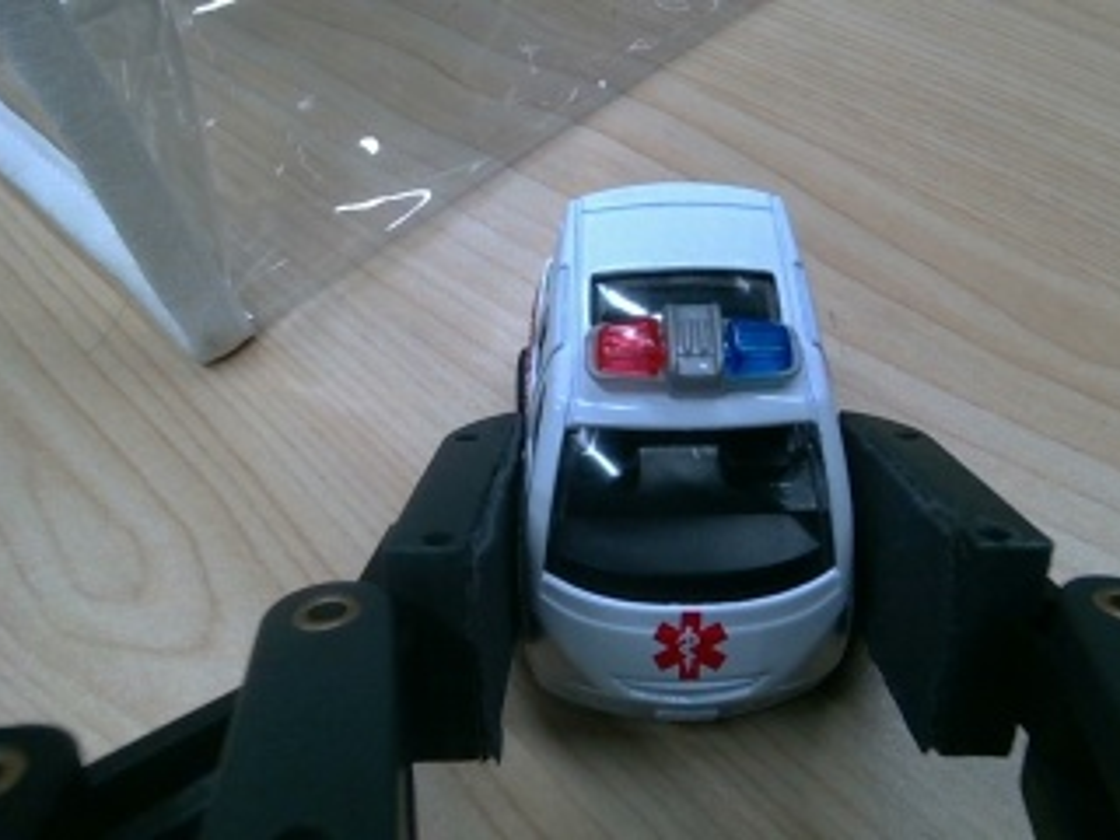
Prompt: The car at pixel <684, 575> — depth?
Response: It's about 7.6 centimetres away.

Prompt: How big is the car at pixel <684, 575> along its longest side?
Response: It comes to about 6.3 centimetres.

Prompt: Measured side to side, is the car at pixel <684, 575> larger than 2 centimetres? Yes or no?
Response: yes

